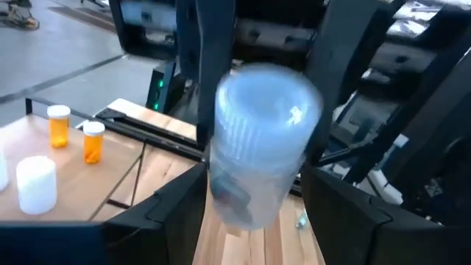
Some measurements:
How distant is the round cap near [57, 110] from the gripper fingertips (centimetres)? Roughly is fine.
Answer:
36
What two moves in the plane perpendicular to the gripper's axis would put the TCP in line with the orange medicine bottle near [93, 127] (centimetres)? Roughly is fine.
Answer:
left: 21 and down: 5
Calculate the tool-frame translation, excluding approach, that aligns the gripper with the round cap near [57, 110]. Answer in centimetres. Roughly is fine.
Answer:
left: 27 and down: 3
